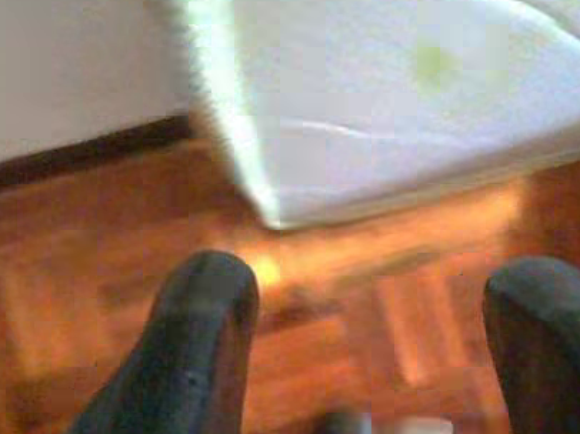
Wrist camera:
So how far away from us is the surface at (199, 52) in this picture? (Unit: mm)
Its depth is about 165 millimetres.
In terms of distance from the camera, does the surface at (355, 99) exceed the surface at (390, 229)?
no
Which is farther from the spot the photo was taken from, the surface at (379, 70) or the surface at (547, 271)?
My answer is the surface at (379, 70).
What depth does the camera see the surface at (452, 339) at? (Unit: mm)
The depth is 641 millimetres.
